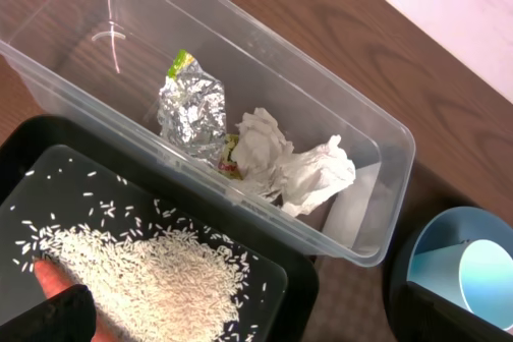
> Quick one: lateral offset from the jaws to the light-blue cup located at (x=476, y=289) (inches)? Use a full sentence.
I need to move sideways to line up with the light-blue cup located at (x=476, y=289), and the move is 8.9 inches right.
> What forward distance along the tool axis separates the fingertips from the light-blue cup located at (x=476, y=289) (inches)? Use a full sentence.
The forward distance from the fingertips along the gripper's axis to the light-blue cup located at (x=476, y=289) is 6.6 inches.
